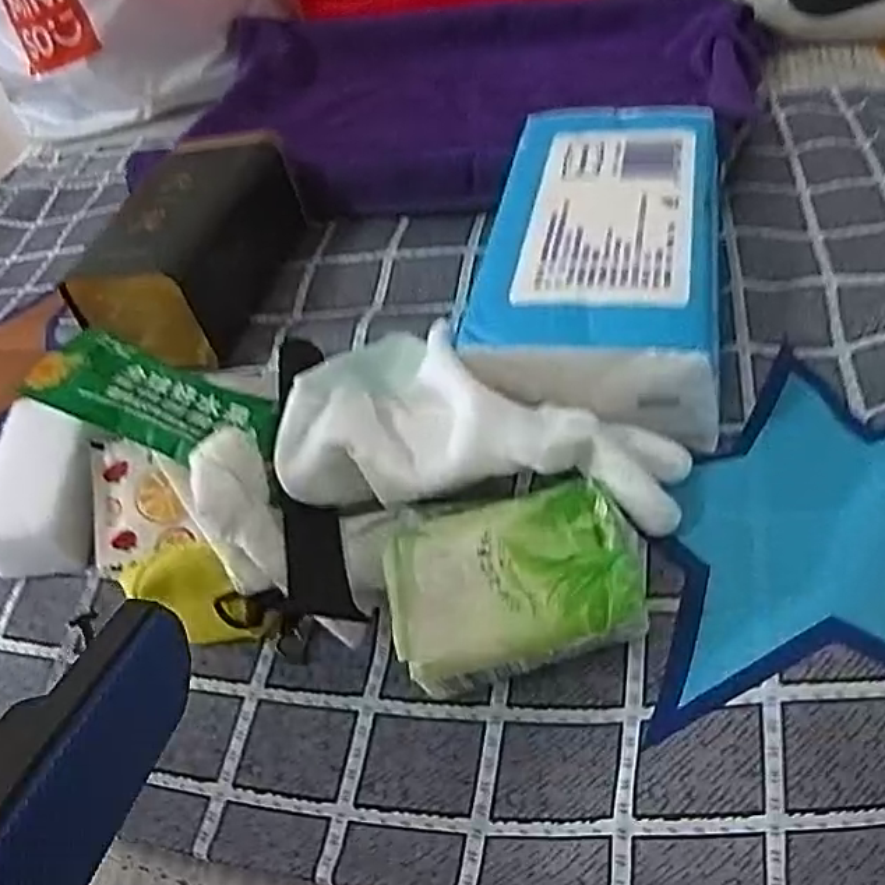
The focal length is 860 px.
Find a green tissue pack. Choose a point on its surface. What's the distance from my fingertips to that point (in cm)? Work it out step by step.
Where the fingertips would meet: at (562, 600), depth ≈ 12.9 cm
Green tissue pack: at (533, 581), depth ≈ 25.7 cm
Ahead = object depth - fingertip depth = 25.7 - 12.9 = 12.8 cm
Right of the fingertips ≈ -0.8 cm
Down from the fingertips ≈ 3.0 cm
Distance = sqrt(ahead^2 + right^2 + down^2) = sqrt(12.8^2 + (-0.8)^2 + 3.0^2) = 13.2 cm
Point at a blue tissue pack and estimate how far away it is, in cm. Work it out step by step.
Pixel: (595, 272)
Opposite edges: (475, 279), (716, 279)
Span in pixels = 716 - 475 = 241 px
Actual span ≈ 8.9 cm
Depth = focal length * actual span / span in pixels = 860 * 8.9 / 241 = 31.8 cm
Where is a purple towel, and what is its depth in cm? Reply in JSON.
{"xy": [394, 115], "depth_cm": 53.7}
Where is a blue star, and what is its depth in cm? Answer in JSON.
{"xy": [820, 531], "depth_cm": 27.9}
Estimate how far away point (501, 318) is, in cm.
30.1
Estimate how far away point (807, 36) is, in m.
0.546
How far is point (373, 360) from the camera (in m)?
0.336
